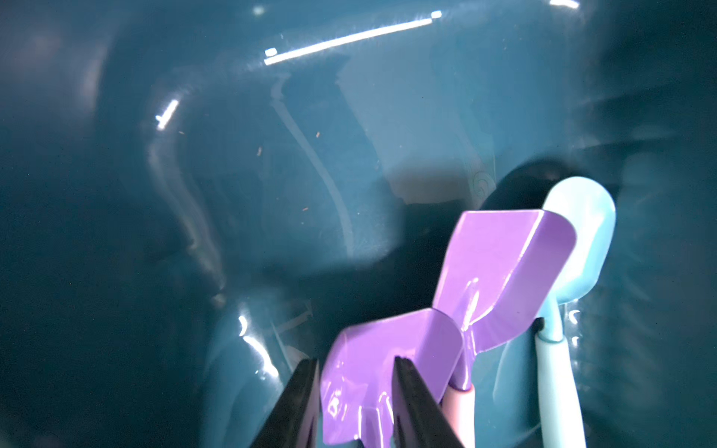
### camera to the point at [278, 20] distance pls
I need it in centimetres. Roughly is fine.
It's 9 cm away.

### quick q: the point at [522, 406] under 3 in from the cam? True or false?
false

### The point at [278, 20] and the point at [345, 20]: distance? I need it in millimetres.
24 mm or so.

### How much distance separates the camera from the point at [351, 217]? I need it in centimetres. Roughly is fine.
It's 12 cm away.

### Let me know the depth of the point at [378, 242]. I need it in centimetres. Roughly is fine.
I'd estimate 13 cm.

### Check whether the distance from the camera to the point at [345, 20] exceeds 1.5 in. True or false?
true

